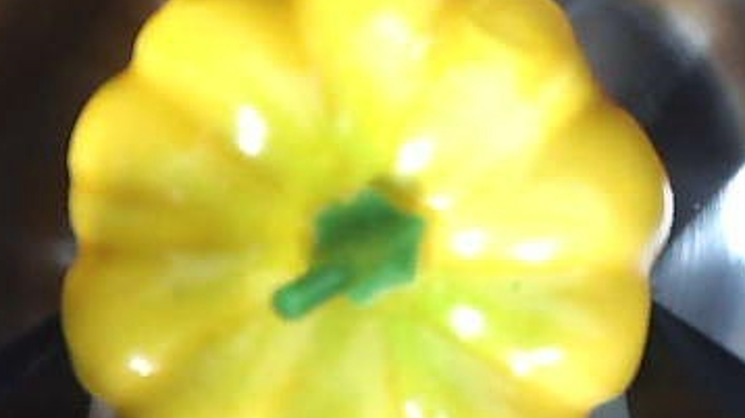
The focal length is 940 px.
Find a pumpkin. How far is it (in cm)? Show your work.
Location: (365, 246)
Edges: (77, 238), (648, 267)
Apparent span = sqrt((648 - 77)^2 + (267 - 238)^2) = 572 px
Real span ≈ 6.6 cm
Depth = focal length * real span / apparent span = 940 * 6.6 / 572 = 10.8 cm
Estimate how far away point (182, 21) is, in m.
0.107
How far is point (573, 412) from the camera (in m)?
0.104
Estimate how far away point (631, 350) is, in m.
0.106
